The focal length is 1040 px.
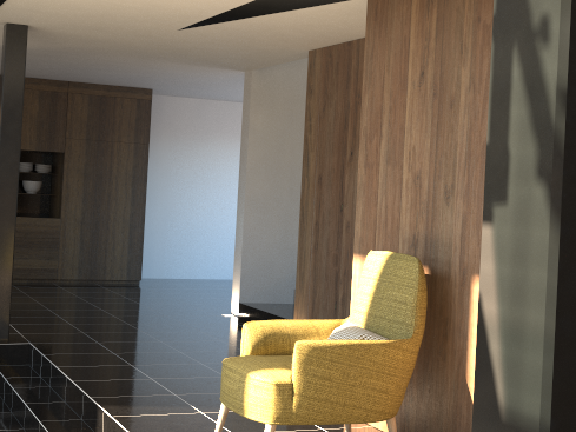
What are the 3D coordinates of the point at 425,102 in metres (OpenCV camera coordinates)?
(0.79, -0.65, 5.96)

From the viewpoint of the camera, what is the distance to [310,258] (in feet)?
30.5

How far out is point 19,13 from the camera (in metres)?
8.32

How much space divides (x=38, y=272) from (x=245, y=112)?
415cm

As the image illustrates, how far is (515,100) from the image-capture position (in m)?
1.47

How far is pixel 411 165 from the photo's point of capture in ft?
20.0

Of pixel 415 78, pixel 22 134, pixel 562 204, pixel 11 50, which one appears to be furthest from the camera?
pixel 22 134

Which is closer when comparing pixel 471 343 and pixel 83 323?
pixel 471 343

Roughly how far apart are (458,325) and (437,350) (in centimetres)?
26

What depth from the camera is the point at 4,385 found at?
329 inches

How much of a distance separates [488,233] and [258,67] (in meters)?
9.72

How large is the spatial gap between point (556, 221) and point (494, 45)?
0.98 feet

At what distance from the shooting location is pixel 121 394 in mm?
7002

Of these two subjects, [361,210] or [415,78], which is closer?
[415,78]

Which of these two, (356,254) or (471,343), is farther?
(356,254)

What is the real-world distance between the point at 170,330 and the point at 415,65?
4894 millimetres

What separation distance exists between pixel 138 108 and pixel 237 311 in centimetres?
408

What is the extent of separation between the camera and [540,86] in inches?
55.9

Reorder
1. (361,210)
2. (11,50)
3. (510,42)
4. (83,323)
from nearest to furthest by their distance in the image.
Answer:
(510,42), (361,210), (11,50), (83,323)

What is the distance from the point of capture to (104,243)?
14.3 meters

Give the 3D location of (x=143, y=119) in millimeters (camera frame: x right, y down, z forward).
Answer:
(-1984, -1329, 14373)

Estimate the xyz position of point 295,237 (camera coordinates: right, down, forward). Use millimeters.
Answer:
(81, 232, 11583)

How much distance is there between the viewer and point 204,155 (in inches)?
617
